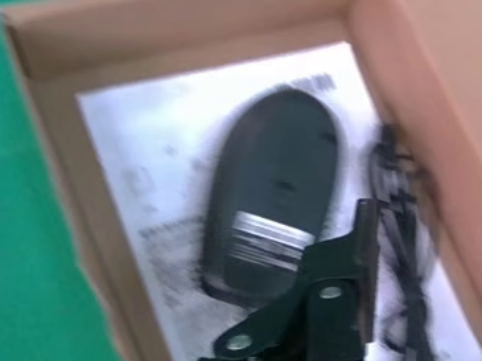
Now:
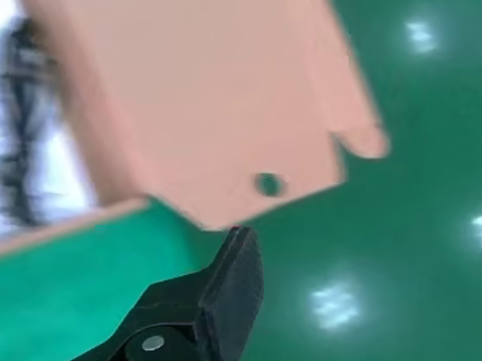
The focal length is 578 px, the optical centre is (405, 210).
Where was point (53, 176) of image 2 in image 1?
[444, 328]
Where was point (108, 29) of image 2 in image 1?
out of view
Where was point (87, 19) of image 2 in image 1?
[479, 119]
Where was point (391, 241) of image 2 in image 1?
out of view
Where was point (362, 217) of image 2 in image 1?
out of view
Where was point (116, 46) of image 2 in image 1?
out of view
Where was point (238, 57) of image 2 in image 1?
out of view
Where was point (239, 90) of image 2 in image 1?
out of view
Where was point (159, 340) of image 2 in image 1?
on the gripper
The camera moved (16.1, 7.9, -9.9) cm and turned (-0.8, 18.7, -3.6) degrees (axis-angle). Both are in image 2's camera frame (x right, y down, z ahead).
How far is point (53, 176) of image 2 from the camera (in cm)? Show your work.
In image 1: (444, 328)
Lens distortion: small
Corrected for the turn = (444, 328) rotated by (0.8, -18.7, 3.6) degrees = (244, 320)
Disparity in x = 244 - 53 = 191 px
Pixels from centre = 244 - 405 = -161 px
Depth = (focal length × move right - pixels from centre × move ahead) / disparity = (578 × 16.1 - (-161) × (-9.9)) / 191 = (9305.8 - 1593.9) / 191 = 7711.9 / 191 = 40.4 cm
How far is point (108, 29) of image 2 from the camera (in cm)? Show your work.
In image 1: out of view, so can't triangulate
Estimated depth ≈ 39.7 cm
